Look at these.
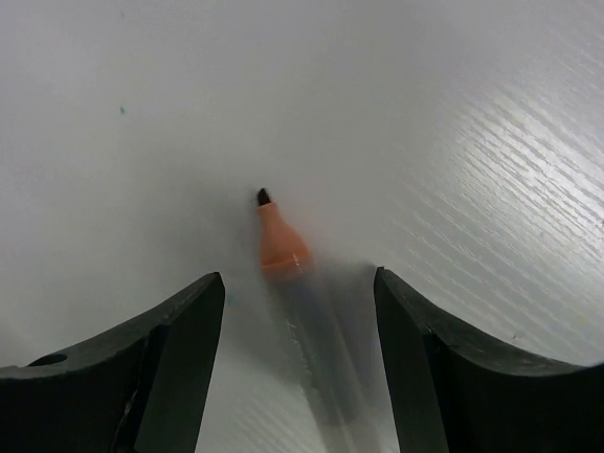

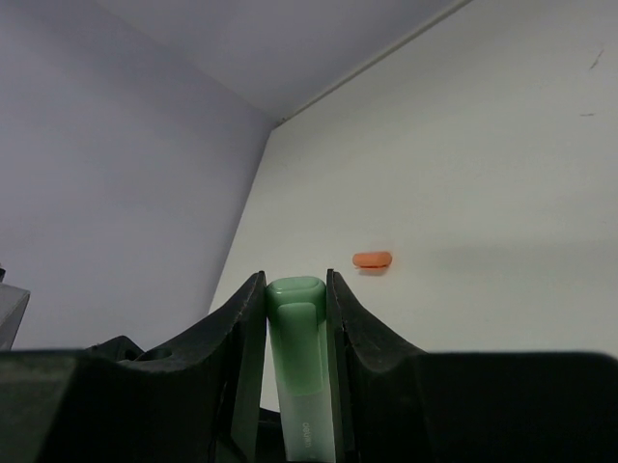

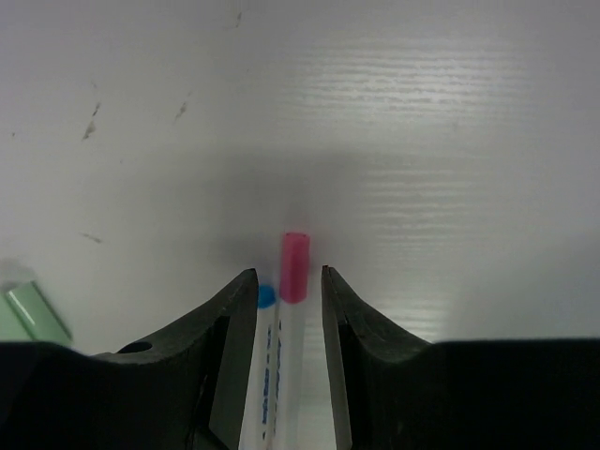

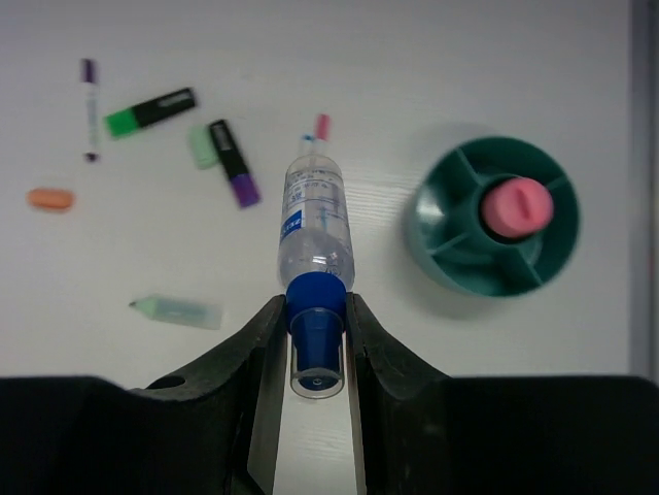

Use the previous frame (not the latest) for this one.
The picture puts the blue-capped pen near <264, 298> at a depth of 17.5 centimetres.
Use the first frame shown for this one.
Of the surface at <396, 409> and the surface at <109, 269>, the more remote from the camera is the surface at <109, 269>.
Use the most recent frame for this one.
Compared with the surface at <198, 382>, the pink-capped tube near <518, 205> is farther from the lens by 22.9 centimetres.
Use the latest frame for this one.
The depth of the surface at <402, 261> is 45.2 centimetres.
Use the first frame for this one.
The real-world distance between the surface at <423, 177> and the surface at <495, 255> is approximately 3.7 centimetres.
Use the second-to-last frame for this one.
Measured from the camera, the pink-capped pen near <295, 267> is 17.0 centimetres away.
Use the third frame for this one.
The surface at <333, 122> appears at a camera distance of 15.7 centimetres.
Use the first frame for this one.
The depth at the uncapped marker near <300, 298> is 15.3 centimetres.
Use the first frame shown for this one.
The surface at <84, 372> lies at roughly 6.5 centimetres from the camera.
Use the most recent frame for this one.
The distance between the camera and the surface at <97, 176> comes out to 46.4 centimetres.
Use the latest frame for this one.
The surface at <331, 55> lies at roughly 47.6 centimetres from the camera.
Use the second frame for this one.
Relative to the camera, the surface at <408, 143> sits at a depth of 46.0 centimetres.
